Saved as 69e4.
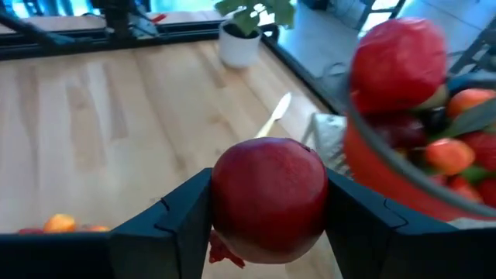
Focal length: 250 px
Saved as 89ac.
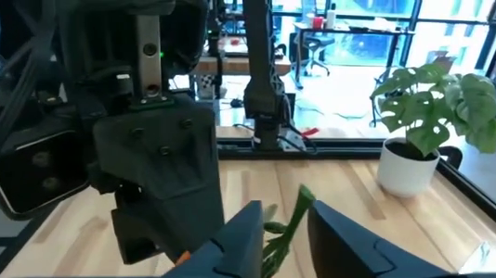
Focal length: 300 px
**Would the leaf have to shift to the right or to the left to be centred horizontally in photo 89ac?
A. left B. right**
A

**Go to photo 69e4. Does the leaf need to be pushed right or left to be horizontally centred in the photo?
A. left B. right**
A

